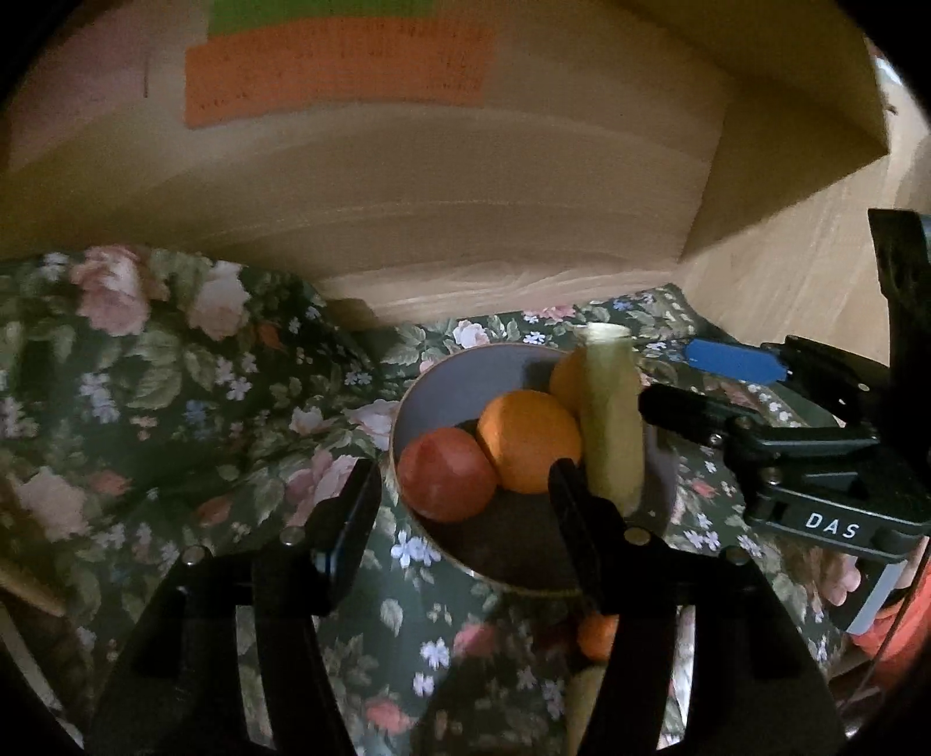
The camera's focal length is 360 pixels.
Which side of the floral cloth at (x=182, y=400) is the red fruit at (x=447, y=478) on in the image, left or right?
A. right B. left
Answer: A
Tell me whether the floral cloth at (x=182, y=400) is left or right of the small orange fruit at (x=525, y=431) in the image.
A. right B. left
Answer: B
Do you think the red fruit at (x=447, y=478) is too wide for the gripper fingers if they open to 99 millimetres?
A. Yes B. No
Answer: B
